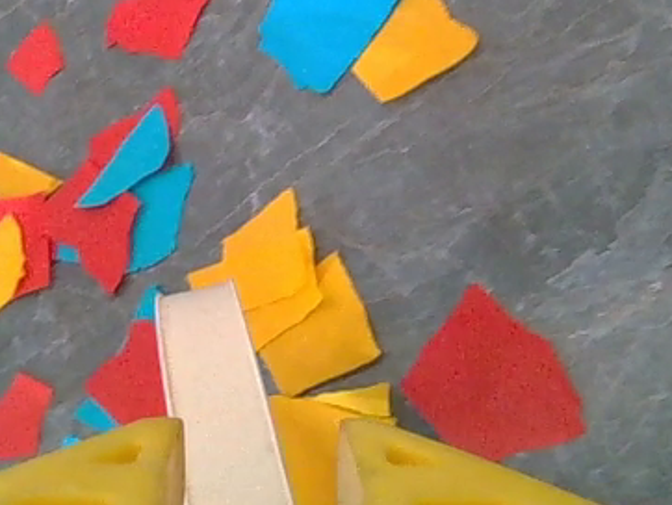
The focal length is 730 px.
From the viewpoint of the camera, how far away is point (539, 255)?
28.8 cm

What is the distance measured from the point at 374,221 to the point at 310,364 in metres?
0.07

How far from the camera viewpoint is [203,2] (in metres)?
0.40

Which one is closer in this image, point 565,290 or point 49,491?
point 49,491

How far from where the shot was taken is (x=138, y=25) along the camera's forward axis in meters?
0.41

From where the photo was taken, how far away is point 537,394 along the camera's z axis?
276 mm

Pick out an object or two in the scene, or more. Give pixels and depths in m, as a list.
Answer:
- pale brush handle (219, 427): 0.164 m

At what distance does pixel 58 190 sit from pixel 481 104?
0.774 ft

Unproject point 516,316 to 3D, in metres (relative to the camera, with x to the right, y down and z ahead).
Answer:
(0.068, 0.023, 0.285)

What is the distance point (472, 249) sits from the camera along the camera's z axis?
29.9cm

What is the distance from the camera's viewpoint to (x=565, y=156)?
29.5 cm

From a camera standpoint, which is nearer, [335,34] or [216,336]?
[216,336]

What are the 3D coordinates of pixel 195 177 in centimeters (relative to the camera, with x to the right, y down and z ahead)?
(-7.2, -3.8, 36.4)

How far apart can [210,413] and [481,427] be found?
143 mm

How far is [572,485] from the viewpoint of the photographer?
264 mm

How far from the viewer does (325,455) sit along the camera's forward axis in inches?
11.71

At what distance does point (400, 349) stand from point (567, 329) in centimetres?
6.4

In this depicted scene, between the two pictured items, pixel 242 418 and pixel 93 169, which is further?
pixel 93 169
